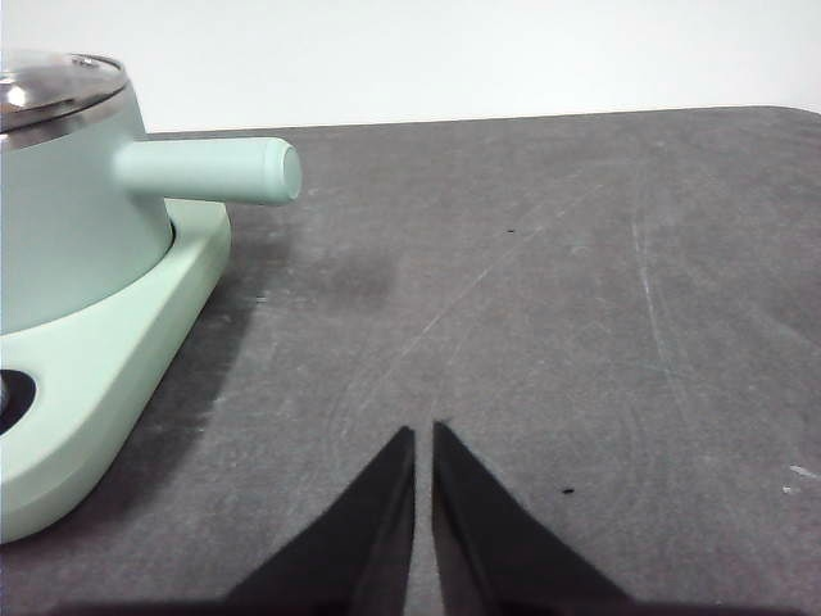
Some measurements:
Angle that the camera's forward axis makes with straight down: 56 deg
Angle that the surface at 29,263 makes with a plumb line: 1 deg
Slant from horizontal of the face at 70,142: 85 deg
